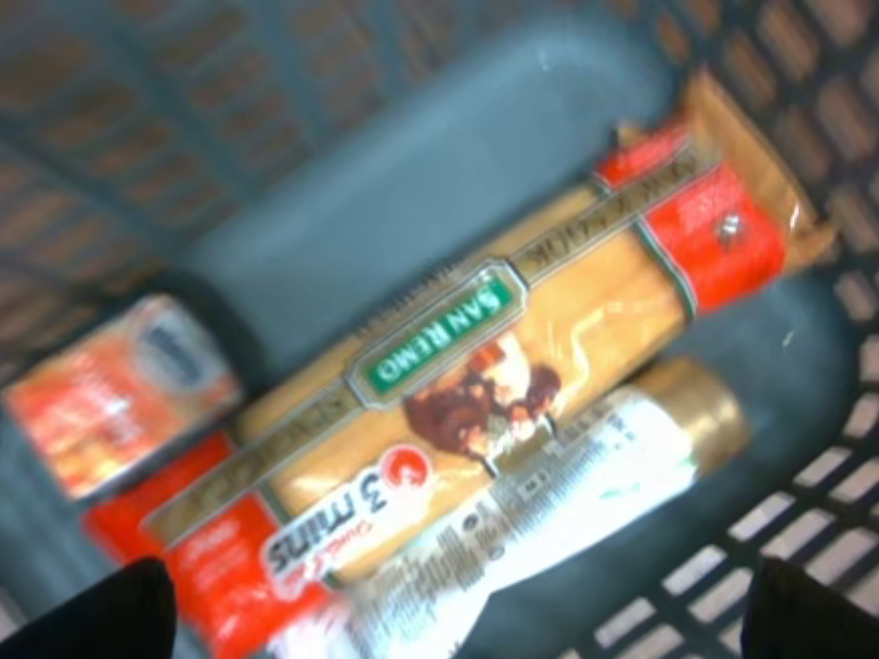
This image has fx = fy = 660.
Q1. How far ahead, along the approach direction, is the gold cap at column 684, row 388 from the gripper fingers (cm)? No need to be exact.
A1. 16 cm

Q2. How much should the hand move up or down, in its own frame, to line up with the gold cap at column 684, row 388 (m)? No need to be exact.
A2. down by 0.05 m

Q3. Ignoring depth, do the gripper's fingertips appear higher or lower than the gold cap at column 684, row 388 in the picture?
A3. lower

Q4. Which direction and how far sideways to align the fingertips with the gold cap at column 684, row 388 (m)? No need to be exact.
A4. right by 0.09 m

